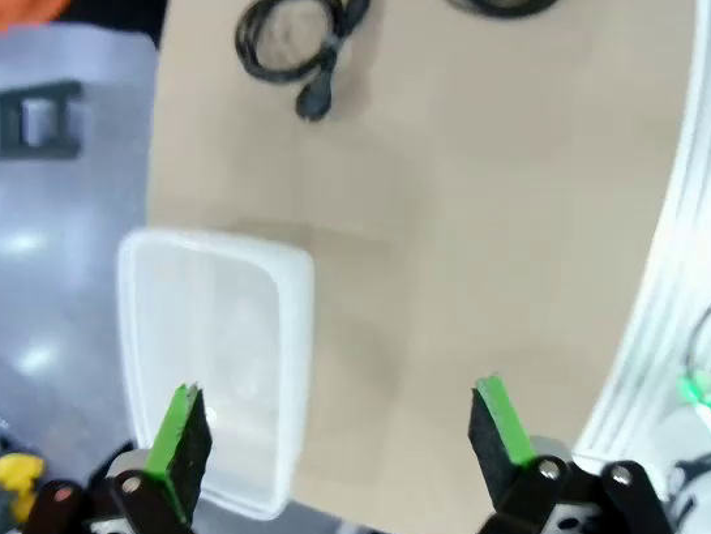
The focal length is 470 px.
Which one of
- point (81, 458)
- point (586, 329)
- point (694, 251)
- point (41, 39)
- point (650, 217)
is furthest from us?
point (81, 458)

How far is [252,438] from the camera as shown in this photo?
2.028 ft

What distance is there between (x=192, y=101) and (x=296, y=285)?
10.50 inches

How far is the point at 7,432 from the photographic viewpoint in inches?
103.41

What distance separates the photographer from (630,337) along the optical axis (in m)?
0.582

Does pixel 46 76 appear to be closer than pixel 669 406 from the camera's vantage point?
No

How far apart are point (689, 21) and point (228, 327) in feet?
2.091

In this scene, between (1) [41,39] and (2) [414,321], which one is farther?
(1) [41,39]

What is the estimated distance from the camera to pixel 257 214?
538 mm

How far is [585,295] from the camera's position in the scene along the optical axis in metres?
0.450

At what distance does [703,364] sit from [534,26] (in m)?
0.527

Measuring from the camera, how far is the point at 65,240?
74.61 inches

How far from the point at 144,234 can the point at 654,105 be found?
53.1cm

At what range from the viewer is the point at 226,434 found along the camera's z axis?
24.66 inches

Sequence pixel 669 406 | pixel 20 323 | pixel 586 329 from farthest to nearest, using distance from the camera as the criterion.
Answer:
1. pixel 20 323
2. pixel 669 406
3. pixel 586 329

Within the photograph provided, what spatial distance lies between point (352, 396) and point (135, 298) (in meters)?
0.284

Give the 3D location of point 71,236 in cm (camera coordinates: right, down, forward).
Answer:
(-128.5, -13.8, 187.5)

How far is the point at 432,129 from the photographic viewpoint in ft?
1.498

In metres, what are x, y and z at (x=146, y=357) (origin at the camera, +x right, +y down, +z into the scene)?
(-0.256, 0.111, 0.536)

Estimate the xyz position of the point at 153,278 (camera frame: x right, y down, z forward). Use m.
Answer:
(-0.234, 0.013, 0.516)

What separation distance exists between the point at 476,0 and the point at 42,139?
2.067m

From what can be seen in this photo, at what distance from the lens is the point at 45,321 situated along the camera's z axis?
210.6 cm

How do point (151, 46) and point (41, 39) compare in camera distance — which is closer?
point (151, 46)
